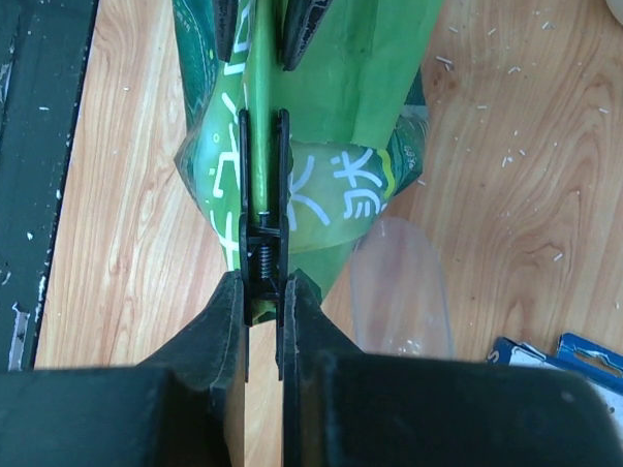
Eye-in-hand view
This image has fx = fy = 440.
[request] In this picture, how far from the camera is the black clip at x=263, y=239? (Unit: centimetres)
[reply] about 14.1 centimetres
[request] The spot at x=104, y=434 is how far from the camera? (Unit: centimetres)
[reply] about 3.0 centimetres
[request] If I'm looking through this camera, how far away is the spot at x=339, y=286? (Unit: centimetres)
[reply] about 33.2 centimetres
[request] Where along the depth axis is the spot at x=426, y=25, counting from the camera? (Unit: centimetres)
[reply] about 18.7 centimetres
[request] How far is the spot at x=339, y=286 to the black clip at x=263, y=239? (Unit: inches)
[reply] about 7.8 inches
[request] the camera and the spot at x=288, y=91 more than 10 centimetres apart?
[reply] yes
